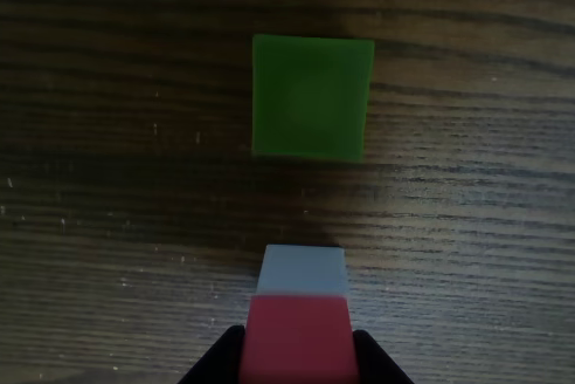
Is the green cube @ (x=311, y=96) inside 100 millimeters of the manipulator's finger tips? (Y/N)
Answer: Y.
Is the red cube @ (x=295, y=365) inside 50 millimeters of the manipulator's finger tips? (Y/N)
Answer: Y.
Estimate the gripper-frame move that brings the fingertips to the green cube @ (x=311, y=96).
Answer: Right 3 millimeters, up 60 millimeters, forward 15 millimeters.
